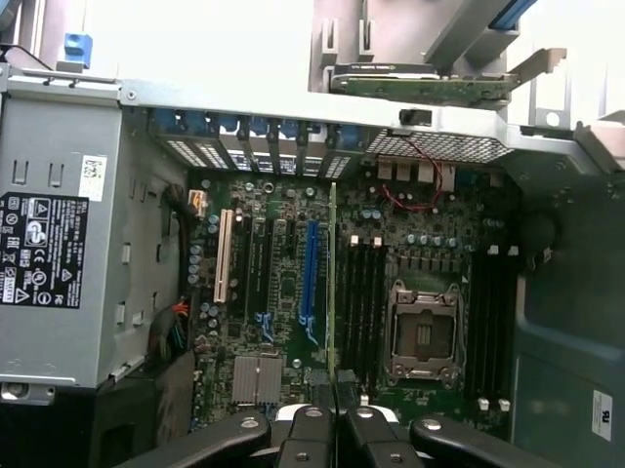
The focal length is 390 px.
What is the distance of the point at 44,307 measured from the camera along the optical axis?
0.218 m

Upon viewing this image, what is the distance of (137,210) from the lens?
0.260m

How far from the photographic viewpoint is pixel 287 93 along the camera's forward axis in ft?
0.738

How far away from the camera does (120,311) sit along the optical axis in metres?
0.242

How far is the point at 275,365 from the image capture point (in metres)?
0.361

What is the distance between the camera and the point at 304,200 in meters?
0.375

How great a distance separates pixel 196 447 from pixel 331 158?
0.783 ft

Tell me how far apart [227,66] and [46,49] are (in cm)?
18.0

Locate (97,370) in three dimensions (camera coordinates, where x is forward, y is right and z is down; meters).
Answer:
(0.219, -0.123, 0.076)

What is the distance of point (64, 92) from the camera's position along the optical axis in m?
0.218

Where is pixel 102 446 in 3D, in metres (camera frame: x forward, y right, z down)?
(0.223, -0.123, 0.122)

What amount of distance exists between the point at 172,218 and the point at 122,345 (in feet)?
0.398

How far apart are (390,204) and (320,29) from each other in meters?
0.194

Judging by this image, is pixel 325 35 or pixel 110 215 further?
pixel 325 35

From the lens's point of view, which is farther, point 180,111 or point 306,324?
point 306,324

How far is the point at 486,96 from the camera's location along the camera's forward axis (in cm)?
34.8

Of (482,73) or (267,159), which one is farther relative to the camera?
(482,73)

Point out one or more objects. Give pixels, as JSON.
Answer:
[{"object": "ram", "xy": [333, 292]}]
